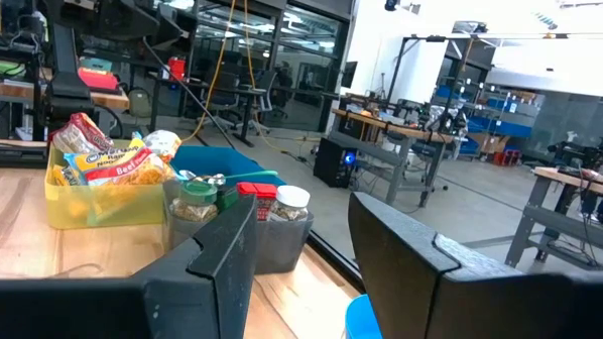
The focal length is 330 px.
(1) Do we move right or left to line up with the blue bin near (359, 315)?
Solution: Right.
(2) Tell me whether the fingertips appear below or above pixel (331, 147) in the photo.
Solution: Below.
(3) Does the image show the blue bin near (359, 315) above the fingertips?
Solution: No.
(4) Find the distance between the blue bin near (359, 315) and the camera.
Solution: Roughly 34.8 cm.
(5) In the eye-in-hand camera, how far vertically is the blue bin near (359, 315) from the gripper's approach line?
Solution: 22.8 cm down.
